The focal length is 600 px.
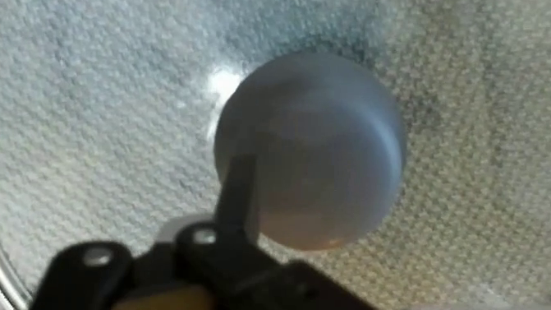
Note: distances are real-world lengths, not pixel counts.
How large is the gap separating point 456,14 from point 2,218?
0.626ft

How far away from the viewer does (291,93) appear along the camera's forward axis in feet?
0.58

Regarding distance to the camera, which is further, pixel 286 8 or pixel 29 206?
pixel 29 206

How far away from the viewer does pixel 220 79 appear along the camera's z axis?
0.23m

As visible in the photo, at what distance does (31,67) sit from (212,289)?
0.507 feet

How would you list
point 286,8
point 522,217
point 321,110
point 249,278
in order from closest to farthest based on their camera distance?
point 249,278 → point 321,110 → point 286,8 → point 522,217

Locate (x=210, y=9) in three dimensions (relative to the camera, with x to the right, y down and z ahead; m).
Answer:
(-0.024, -0.054, 0.220)

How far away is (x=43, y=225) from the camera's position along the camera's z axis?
24.2 cm

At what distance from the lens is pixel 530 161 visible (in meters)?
0.23

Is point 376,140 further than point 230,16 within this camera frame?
No

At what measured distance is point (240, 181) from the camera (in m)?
0.14

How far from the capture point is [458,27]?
0.726 ft

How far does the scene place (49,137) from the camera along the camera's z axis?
0.764 ft

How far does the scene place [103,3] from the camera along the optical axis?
220 millimetres

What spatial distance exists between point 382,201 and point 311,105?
36mm

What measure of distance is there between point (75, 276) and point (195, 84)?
0.13 m

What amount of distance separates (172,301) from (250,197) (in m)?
0.03

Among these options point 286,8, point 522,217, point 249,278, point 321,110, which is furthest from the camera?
point 522,217

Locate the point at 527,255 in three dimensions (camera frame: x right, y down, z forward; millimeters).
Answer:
(104, 41, 244)

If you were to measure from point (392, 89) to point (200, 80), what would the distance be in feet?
0.24

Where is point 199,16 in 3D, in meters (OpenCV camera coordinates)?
(-0.028, -0.051, 0.221)

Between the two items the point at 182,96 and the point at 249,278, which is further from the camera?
the point at 182,96

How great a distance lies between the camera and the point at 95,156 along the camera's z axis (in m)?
0.23
